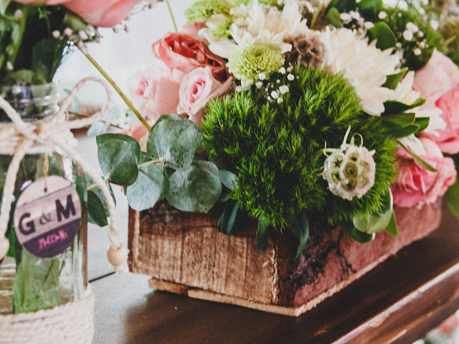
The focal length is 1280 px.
Judging by the image, how wide do you think the round paper tag is (cm)? Answer in a sentence. Answer: The true width of the round paper tag is 4.3 cm.
dist the bow of twine at <32, 144> to the round paper tag at <47, 216> (cm)? Answer in a sentence. Answer: The vector from the bow of twine at <32, 144> to the round paper tag at <47, 216> has a length of 3.8 cm.
What's the camera depth reading for the rustic wooden box (cm)? Answer in a sentence. Answer: In camera coordinates, the rustic wooden box has a depth of 82.4 cm.
Looking at this photo, what's the depth of the bow of twine at <32, 144> (cm)? Answer in a sentence. Answer: Along the camera's viewing axis, the bow of twine at <32, 144> is 66.4 cm out.
